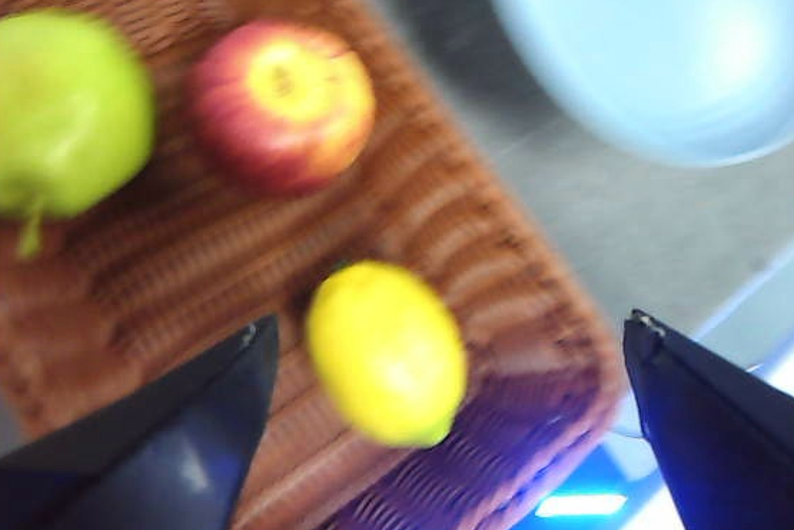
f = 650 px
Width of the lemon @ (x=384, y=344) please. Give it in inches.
2 inches
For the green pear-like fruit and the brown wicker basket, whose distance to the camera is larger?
the brown wicker basket
